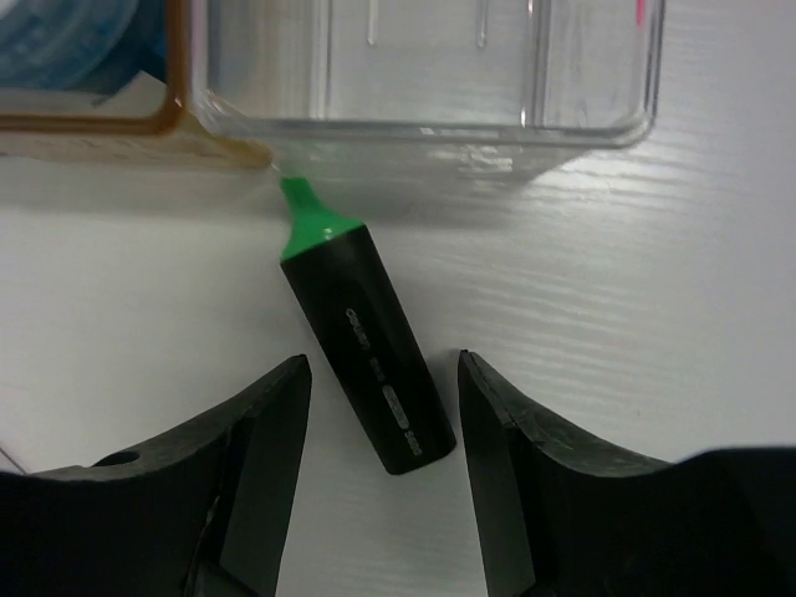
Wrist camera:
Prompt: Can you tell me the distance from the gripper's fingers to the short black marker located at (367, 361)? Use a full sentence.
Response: The short black marker located at (367, 361) is located 1.0 cm from the end effector's fingertips.

